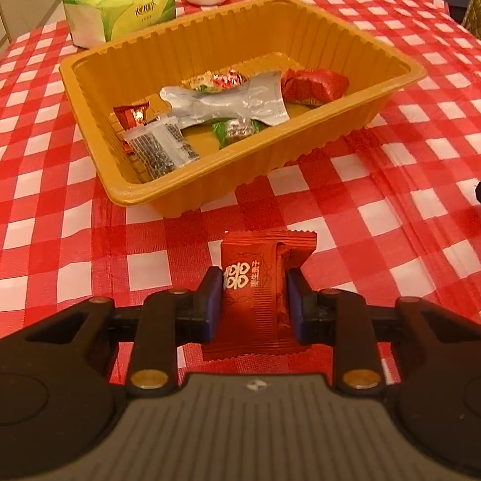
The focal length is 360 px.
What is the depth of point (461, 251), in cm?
23.5
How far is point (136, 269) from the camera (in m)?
0.23
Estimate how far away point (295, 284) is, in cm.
12.3
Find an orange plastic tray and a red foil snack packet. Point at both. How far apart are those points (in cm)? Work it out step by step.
Orange plastic tray: pixel (274, 32), depth ≈ 40.2 cm
Red foil snack packet: pixel (256, 260), depth ≈ 14.3 cm
Offset across the image ≈ 21.4 cm
Depth offset = 40.2 − 14.3 = 25.9 cm
Straight-line distance = √(offset across the image² + depth offset²) = √(21.4² + 25.9²) = 33.6 cm
